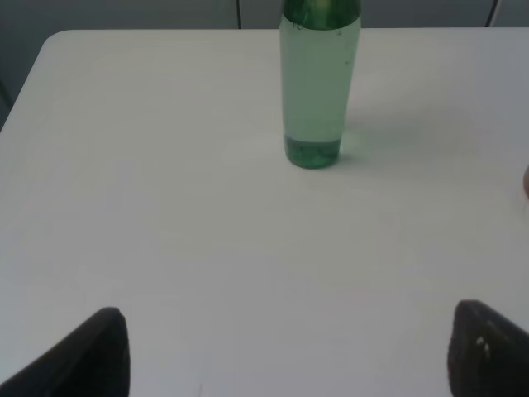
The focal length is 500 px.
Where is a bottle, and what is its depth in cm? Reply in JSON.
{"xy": [318, 92], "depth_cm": 40.5}
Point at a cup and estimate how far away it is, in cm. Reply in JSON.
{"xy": [526, 181], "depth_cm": 43.9}
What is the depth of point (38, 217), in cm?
45.4
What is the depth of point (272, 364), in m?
0.351
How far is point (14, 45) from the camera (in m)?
0.806
